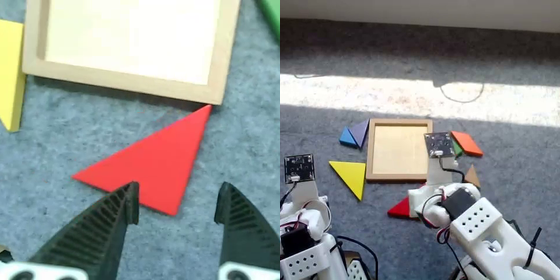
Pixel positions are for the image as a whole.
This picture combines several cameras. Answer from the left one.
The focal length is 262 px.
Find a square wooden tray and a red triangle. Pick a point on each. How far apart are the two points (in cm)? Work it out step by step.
Square wooden tray: pixel (218, 70), depth ≈ 14.2 cm
Red triangle: pixel (154, 160), depth ≈ 15.6 cm
Difference across the image ≈ 6.1 cm
Depth difference = 15.6 − 14.2 = 1.4 cm
Total distance = √(difference across the image² + depth difference²) = √(6.1² + 1.4²) = 6.3 cm
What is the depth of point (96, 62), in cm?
16.1
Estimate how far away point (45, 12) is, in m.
0.163
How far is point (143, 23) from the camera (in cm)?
15.4
